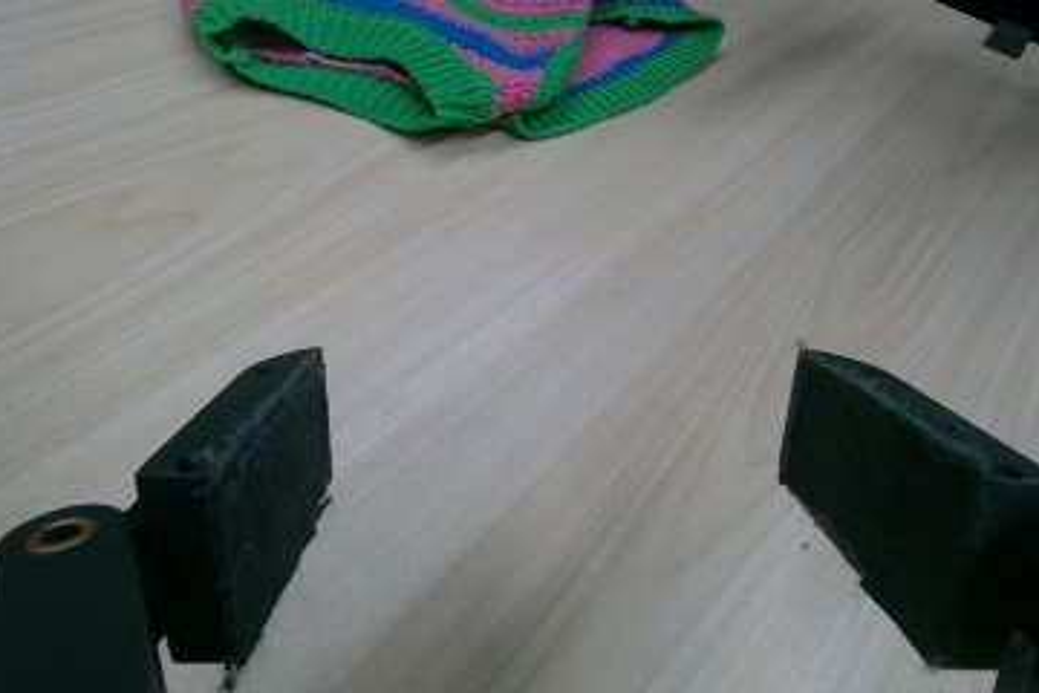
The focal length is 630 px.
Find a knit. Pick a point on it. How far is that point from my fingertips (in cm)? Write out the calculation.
Where the fingertips would meet: at (555, 388), depth ≈ 11.4 cm
Knit: at (526, 64), depth ≈ 24.1 cm
Forward = object depth − fingertip depth = 24.1 − 11.4 = 12.7 cm
Right of the fingertips ≈ 0.0 cm
Down from the fingertips ≈ -11.6 cm
Straight-line distance = √(forward² + right² + down²) = √(12.7² + 0.0² + (-11.6)²) = 17.2 cm
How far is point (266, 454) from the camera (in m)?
0.07
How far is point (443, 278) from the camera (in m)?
0.19
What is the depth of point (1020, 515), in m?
0.06
